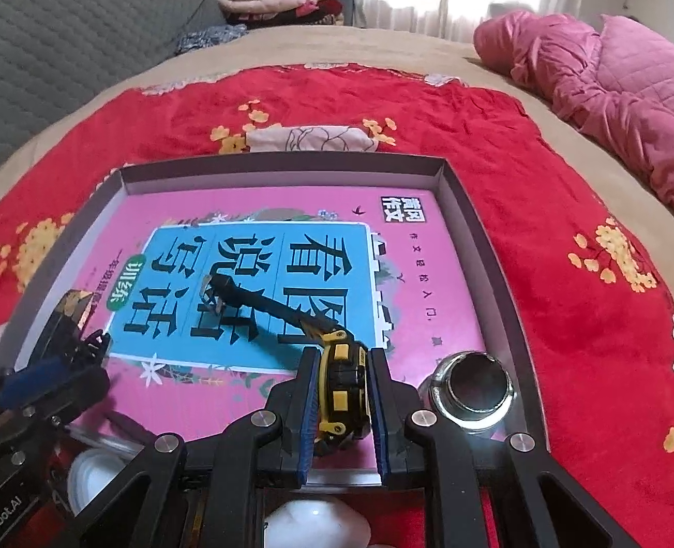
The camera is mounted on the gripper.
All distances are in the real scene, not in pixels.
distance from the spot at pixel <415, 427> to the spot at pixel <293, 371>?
approx. 0.088 meters
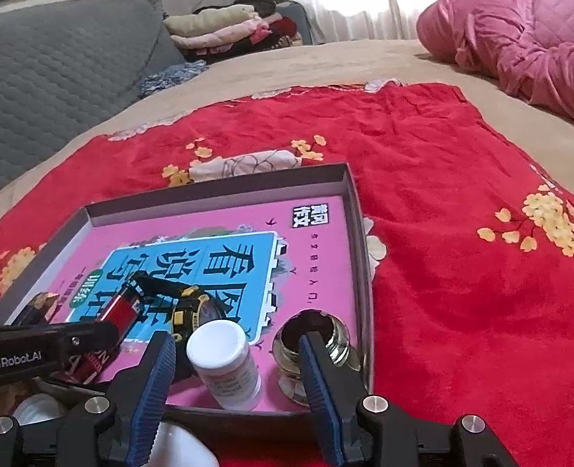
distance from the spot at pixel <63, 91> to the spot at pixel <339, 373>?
approx. 1.220 meters
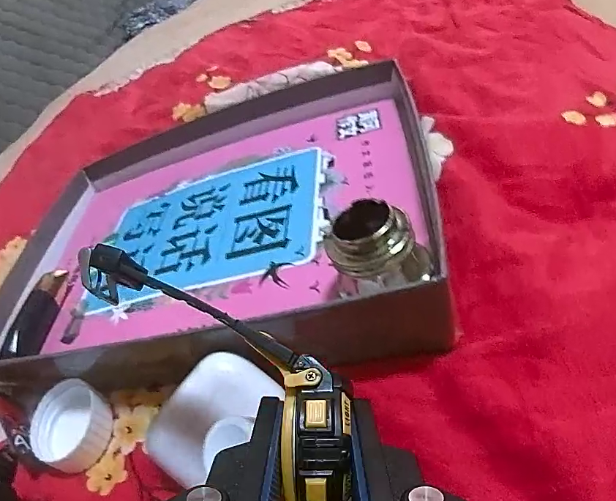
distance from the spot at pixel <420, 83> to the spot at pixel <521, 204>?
approx. 0.170 meters
